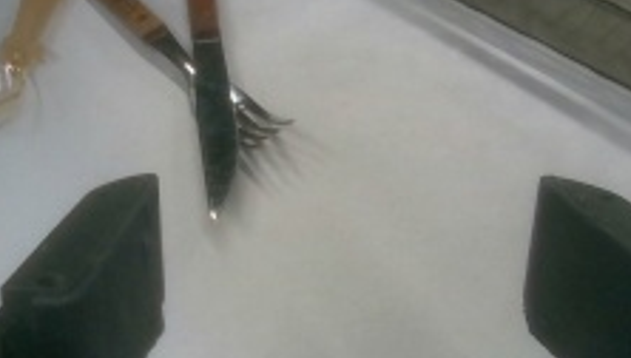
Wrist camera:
Please give distance of the knife @ (x=206, y=46) from pixel (x=430, y=325). Give it in inches. Digits only. 6.2
Could you estimate how far the knife @ (x=206, y=46) is from the camera, in inches? Digits only. 10.7
In the actual world, pixel (x=621, y=299) is how far from pixel (x=245, y=217), in inches? Digits only. 6.0
depth from camera for pixel (x=493, y=126)
Give it in inches. Digits only. 9.0
How far is pixel (x=621, y=299) from me, looking through this camera, in inches? Digits only. 3.1
